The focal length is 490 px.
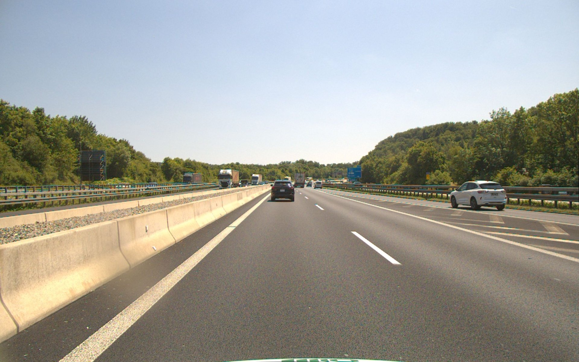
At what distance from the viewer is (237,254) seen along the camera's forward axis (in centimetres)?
1002

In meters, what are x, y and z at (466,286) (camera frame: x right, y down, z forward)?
(2.53, 1.51, 7.14)

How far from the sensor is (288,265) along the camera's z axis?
8918 millimetres

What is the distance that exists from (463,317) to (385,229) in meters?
10.5

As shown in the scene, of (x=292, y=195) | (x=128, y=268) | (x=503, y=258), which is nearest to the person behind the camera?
(x=128, y=268)

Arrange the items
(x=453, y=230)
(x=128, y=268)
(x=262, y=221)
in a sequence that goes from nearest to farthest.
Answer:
(x=128, y=268)
(x=453, y=230)
(x=262, y=221)

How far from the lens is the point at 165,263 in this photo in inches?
353

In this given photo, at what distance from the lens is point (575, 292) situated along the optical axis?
6.86 m

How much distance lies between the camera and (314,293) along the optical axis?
21.8 ft

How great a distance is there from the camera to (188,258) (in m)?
9.41

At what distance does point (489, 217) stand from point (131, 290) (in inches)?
712

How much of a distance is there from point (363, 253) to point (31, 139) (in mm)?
80915

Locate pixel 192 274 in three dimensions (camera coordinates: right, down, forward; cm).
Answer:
(-164, 148, 787)

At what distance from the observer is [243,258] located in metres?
9.58

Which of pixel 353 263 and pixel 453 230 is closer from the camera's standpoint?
pixel 353 263

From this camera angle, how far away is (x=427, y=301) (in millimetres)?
6323

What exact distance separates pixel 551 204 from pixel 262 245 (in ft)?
78.4

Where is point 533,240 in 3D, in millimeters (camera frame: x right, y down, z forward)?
(6413, 1591, 13030)

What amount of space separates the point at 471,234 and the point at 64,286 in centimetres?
1167

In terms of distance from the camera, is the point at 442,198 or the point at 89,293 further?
the point at 442,198

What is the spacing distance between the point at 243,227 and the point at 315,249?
5438mm

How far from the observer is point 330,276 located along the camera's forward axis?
25.6ft

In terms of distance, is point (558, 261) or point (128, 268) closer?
point (128, 268)
